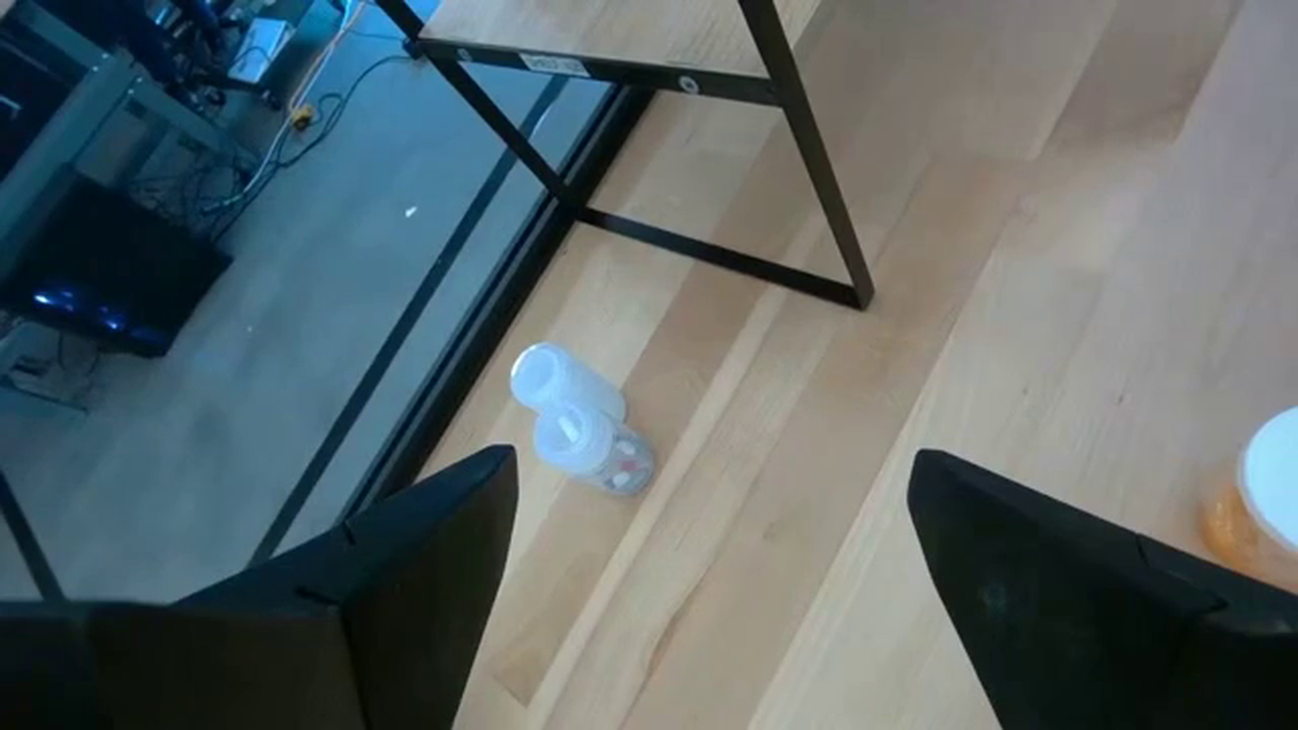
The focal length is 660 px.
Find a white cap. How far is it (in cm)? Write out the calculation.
Location: (574, 426)
Edge pixels: (537, 418), (610, 455)
Size in the image = sqrt((610 - 537)**2 + (455 - 418)**2) = 82 px
True size ~ 3.7 cm
Distance = focal length * true size / size in the image = 660 * 3.7 / 82 = 29.8 cm
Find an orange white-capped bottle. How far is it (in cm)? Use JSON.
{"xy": [1250, 507], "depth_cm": 17.6}
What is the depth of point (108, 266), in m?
2.251
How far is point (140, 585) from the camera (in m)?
1.927
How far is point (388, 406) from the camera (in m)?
1.728
